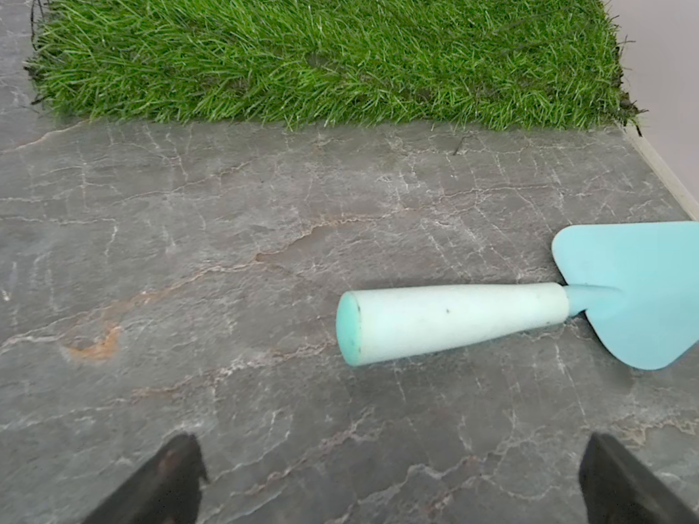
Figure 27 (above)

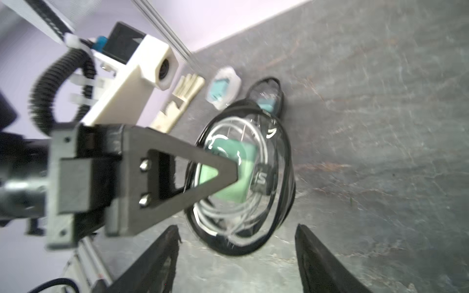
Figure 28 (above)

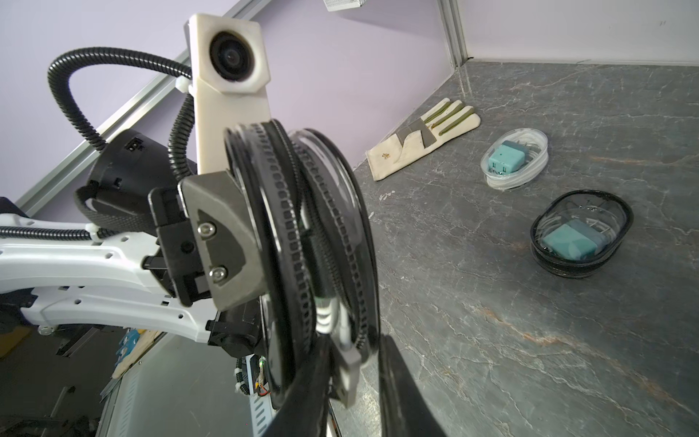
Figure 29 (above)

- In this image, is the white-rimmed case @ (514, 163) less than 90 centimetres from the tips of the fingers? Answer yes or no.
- Yes
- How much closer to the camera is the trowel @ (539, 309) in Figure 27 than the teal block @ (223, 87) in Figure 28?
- 20.3 centimetres
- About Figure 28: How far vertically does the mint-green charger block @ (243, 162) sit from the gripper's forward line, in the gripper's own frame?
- 2.4 centimetres up
